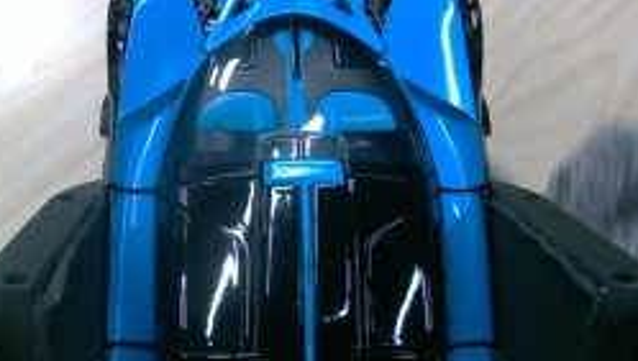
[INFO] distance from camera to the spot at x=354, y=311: 8 cm
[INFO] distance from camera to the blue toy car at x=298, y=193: 8 cm
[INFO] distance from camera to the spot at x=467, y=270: 9 cm
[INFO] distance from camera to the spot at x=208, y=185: 8 cm
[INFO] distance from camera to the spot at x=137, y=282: 8 cm
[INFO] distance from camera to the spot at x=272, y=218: 8 cm
